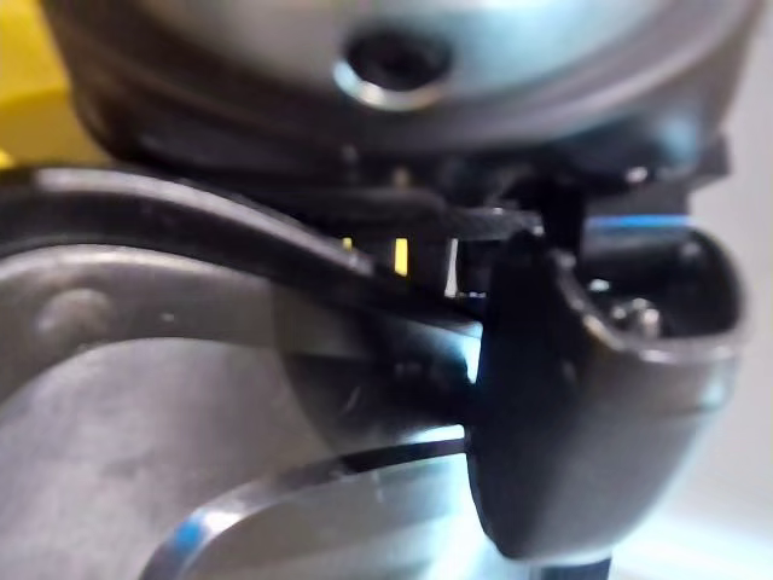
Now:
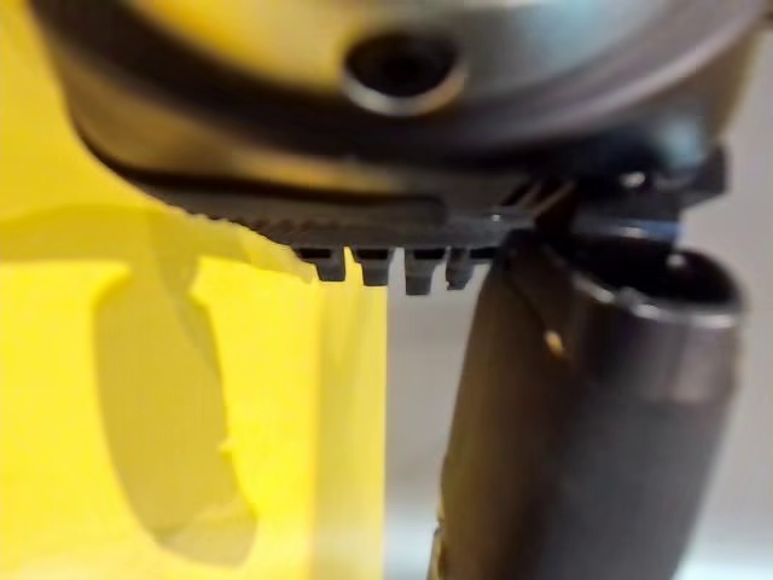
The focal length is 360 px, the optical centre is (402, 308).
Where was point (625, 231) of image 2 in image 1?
moved
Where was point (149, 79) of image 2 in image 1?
on the gripper
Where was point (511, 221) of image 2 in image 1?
on the gripper
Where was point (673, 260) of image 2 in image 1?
on the gripper
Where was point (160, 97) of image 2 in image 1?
on the gripper
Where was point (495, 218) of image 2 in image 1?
on the gripper
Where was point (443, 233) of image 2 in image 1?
on the gripper
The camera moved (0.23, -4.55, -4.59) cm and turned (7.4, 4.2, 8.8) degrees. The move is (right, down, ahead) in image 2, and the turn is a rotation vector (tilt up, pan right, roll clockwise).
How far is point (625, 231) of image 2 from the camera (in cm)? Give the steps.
In image 1: it moved, so can't triangulate
Depth by eye ≈ 5.2 cm
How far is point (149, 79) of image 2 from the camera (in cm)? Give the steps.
In image 1: it moves with the camera, so can't triangulate
Depth by eye ≈ 3.9 cm
